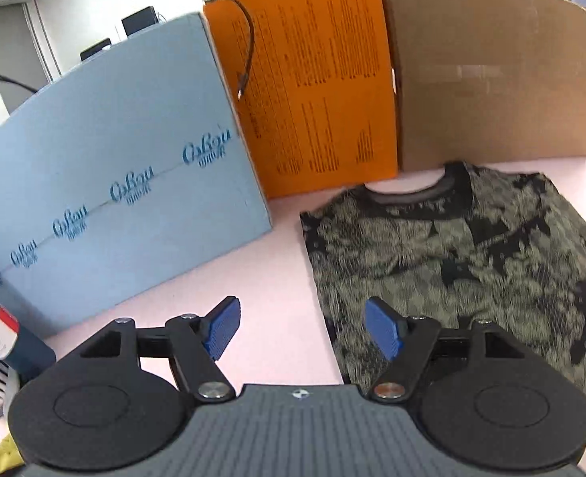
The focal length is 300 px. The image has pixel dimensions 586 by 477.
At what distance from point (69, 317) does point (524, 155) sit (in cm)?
69.4

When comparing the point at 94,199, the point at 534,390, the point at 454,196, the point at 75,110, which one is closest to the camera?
the point at 534,390

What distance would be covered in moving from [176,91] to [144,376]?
240 millimetres

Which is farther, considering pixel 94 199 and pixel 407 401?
pixel 94 199

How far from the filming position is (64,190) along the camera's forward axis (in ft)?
0.757

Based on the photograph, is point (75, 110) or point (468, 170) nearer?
point (75, 110)

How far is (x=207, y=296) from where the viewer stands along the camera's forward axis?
12.46 inches

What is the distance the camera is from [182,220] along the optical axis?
0.308m

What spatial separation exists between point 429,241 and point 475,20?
270 mm

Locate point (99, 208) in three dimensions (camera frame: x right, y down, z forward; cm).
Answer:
(-19.9, -3.0, 25.9)

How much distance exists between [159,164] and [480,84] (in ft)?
1.238

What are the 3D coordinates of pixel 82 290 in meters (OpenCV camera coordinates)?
(-0.262, 0.065, 0.301)

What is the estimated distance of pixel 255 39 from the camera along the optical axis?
26.9 centimetres

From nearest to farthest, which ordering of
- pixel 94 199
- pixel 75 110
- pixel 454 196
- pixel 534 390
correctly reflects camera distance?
pixel 534 390 < pixel 75 110 < pixel 94 199 < pixel 454 196

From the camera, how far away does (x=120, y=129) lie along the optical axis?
22.4 centimetres

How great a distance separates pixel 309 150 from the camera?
1.196 feet

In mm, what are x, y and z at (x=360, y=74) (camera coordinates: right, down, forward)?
(74, -183, 293)

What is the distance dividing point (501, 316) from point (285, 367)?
201mm

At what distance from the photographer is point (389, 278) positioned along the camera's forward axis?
0.279m

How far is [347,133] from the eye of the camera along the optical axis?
0.344m

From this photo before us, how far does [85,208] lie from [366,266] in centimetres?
29.8

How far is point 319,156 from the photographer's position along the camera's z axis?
369 millimetres

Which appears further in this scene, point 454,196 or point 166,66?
point 454,196
